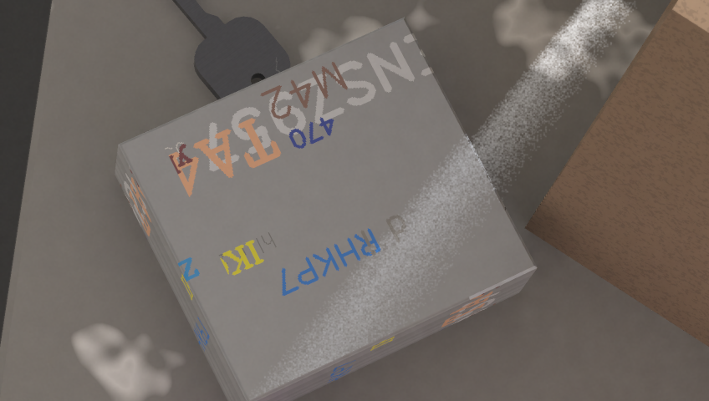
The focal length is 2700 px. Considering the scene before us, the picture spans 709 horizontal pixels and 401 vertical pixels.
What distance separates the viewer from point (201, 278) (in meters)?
0.671

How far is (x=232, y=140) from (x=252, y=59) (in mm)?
39

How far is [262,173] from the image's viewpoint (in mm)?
680

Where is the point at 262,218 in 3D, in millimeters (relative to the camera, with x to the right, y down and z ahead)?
(-23, 5, 677)

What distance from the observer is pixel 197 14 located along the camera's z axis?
0.716 m

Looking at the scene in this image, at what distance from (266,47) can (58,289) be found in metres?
0.085

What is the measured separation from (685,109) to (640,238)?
87 mm

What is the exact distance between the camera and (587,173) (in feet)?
2.151

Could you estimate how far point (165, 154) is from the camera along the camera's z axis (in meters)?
0.679

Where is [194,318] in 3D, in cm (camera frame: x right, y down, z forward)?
(-4.1, 3.0, 68.5)

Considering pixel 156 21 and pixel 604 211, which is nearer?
pixel 604 211

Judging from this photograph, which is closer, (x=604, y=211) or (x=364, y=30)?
(x=604, y=211)

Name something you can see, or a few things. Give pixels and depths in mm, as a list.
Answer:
- key (232, 51): 714 mm

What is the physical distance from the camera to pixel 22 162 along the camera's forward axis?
159.1 cm

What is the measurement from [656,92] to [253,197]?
0.128 m

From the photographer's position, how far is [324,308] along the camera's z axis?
0.673m

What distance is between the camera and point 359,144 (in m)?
0.686
